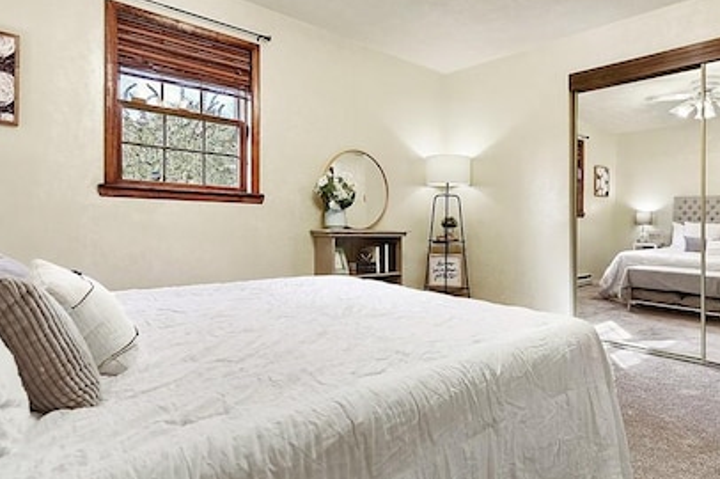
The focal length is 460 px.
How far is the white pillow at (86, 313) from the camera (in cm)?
111.2
